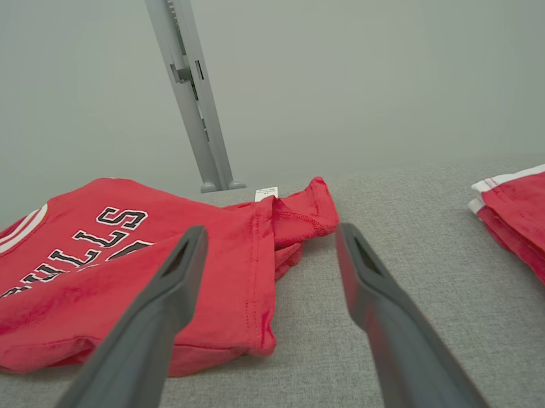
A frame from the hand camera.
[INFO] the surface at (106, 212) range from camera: 14.2 in
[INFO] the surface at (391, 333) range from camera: 2.8 in
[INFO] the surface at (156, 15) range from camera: 22.7 in
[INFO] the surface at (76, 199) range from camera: 15.5 in
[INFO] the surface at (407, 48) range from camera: 22.9 in
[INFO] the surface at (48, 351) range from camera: 7.3 in
